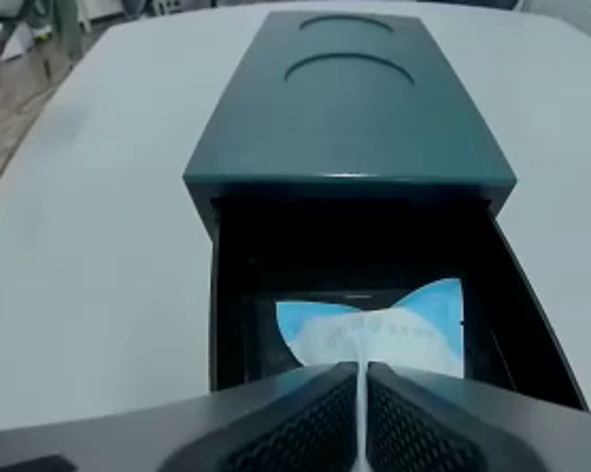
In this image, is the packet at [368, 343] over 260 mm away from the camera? No
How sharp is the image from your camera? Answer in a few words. Somewhat blurry, with little fine detail.
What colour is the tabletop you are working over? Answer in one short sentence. The tabletop is white.
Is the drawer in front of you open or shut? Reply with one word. Open
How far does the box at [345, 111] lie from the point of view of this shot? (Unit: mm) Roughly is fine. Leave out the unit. 157
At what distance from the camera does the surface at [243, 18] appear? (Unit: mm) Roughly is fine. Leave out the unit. 458
